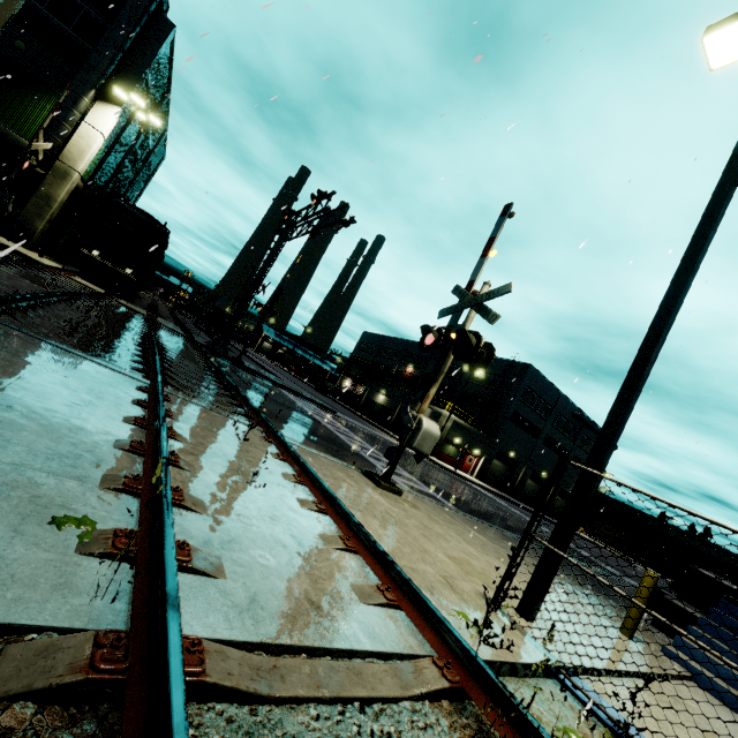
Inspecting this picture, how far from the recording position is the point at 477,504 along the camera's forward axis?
60.0ft

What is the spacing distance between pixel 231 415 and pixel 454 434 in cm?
3535

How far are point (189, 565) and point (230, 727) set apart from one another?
2.88ft

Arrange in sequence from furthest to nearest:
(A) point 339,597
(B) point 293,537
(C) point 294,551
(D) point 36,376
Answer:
(D) point 36,376 > (B) point 293,537 > (C) point 294,551 > (A) point 339,597

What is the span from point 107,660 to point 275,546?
1.72 meters

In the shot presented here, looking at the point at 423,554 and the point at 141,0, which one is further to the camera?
the point at 141,0

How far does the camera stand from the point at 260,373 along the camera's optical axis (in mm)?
22500

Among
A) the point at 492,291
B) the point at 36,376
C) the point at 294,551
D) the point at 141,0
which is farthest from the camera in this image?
the point at 141,0

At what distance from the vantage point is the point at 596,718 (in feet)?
11.2

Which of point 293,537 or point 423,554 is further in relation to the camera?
point 423,554

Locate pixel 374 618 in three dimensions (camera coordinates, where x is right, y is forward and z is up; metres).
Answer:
(0.04, 2.78, -1.88)

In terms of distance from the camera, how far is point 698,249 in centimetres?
503

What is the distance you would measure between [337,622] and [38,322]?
726 centimetres

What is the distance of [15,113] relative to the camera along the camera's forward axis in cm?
1852

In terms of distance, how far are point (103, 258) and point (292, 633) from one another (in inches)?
991

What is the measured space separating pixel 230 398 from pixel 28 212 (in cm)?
1971

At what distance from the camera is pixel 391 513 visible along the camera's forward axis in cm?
615

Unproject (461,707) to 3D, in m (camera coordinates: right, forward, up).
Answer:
(0.61, 2.42, -2.22)

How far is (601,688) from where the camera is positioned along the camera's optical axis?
402 cm

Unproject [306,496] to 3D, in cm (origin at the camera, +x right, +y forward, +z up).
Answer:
(-80, 470, -162)

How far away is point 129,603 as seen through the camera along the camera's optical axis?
69.9 inches

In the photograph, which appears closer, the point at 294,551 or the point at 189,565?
the point at 189,565

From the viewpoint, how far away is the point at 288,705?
5.80 feet
